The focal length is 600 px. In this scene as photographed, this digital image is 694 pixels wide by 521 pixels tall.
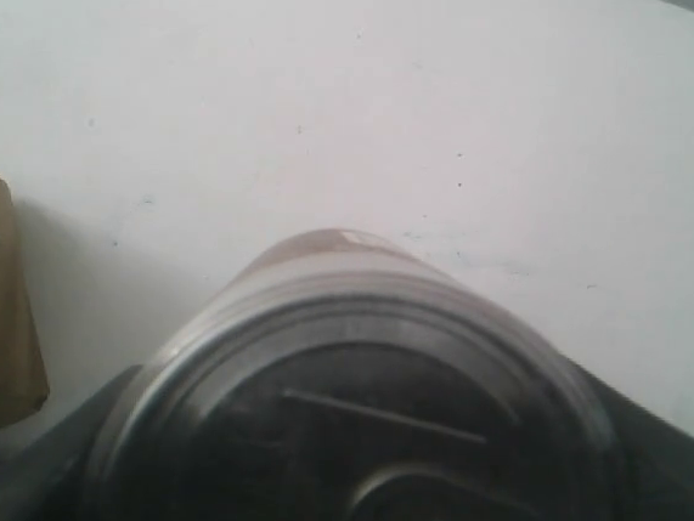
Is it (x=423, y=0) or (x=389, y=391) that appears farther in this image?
(x=423, y=0)

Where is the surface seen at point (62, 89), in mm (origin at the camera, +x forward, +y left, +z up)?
(417, 200, 120)

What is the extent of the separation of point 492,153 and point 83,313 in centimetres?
29.4

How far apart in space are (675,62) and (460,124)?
178mm

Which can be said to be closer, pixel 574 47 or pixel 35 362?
pixel 35 362

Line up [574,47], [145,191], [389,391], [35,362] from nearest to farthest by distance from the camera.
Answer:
[389,391] → [35,362] → [145,191] → [574,47]

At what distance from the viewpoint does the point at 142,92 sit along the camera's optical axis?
1.379ft

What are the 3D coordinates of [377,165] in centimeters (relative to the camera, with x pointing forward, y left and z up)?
(41.7, -2.1, 6.6)

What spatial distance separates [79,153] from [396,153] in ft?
0.713

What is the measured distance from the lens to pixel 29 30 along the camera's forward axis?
1.405 ft

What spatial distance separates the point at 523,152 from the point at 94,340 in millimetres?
313

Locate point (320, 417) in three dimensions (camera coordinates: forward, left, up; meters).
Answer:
(0.073, 0.003, -0.019)

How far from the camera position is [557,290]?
15.73 inches

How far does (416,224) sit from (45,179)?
249 mm

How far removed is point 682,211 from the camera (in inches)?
16.69

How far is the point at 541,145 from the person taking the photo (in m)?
0.431

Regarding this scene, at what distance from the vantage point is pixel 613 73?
1.490 ft

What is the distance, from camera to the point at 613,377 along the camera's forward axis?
1.266 ft

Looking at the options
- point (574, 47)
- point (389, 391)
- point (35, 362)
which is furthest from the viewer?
point (574, 47)

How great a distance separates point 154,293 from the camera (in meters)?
0.378

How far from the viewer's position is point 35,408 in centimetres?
34.8

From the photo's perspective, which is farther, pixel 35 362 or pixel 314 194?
pixel 314 194

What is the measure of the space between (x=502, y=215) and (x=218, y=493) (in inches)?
14.38
